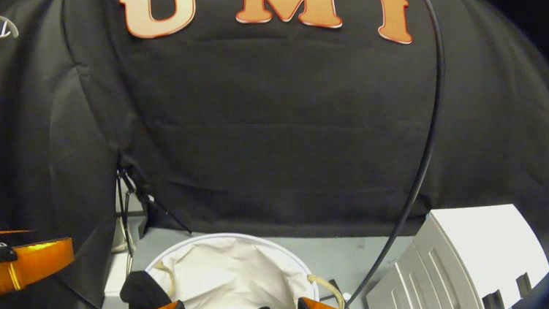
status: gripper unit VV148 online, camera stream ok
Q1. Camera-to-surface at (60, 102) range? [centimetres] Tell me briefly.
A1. Roughly 60.8 cm.

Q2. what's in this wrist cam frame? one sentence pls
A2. A round white cloth-lined container sits in front of a black fabric backdrop with orange-edged letters, with a white boxy object on the right and a black cable hanging down.

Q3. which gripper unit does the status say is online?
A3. The gripper unit online is VV148.

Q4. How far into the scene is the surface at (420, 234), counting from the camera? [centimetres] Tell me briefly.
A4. The depth is 57.3 cm.

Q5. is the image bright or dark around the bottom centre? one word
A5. Bright

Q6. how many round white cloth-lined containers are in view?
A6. There is one.

